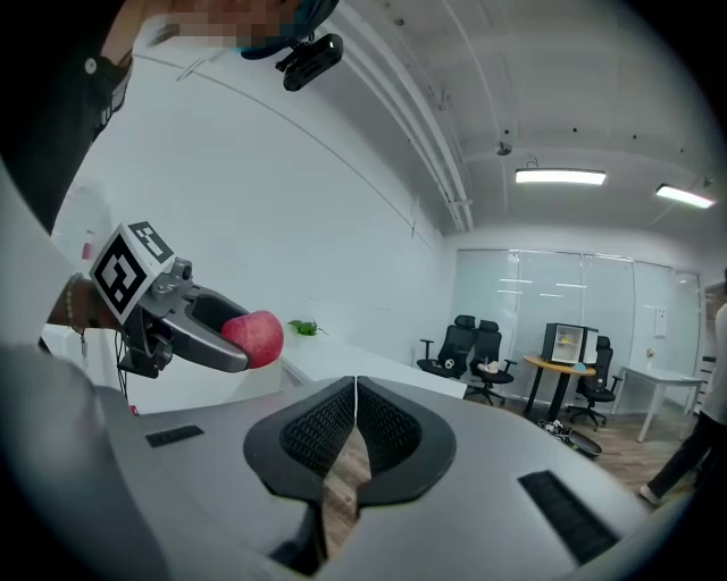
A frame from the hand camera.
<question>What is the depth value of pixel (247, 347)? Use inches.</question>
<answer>6.4 inches</answer>
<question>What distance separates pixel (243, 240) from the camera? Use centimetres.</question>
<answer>74.9 centimetres</answer>
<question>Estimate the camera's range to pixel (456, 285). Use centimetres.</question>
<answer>282.1 centimetres</answer>
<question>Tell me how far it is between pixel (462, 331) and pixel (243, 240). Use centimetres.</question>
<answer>267.5 centimetres</answer>
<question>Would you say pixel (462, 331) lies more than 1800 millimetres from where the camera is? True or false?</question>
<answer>True</answer>
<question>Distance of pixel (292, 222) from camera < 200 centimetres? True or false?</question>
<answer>True</answer>
